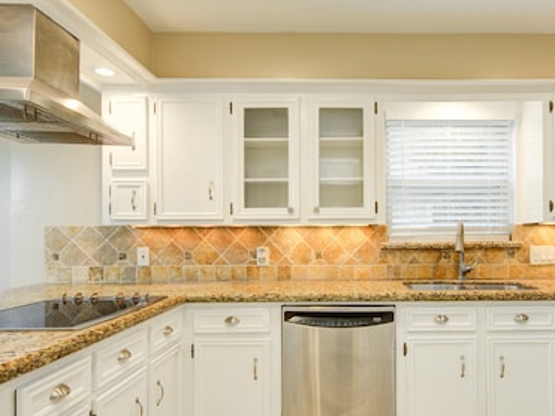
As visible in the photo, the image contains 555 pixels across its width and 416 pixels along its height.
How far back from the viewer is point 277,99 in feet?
9.54

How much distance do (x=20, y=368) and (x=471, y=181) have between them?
110 inches

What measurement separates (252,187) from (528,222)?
1870 millimetres

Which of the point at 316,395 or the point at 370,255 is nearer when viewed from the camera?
the point at 316,395

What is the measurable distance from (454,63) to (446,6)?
0.41 meters

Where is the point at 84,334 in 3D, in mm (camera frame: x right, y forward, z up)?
(-638, 1589, -431)

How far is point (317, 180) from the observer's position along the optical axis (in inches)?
112

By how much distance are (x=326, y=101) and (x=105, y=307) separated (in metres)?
1.74

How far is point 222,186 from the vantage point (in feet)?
9.61

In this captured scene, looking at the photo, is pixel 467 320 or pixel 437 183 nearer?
pixel 467 320

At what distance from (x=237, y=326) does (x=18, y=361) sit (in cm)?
136

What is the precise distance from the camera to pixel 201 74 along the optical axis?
10.2ft

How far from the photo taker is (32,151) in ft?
10.6

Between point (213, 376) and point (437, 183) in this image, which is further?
point (437, 183)

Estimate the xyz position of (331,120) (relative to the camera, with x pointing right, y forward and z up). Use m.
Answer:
(0.36, 2.89, 0.57)

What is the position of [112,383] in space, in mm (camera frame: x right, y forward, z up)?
(-630, 1812, -691)

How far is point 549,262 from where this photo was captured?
9.29 feet

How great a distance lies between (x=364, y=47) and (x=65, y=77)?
1766 mm

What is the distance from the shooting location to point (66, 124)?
2160 mm

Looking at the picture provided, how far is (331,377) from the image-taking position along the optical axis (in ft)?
7.85

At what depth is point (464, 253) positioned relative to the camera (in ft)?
9.56
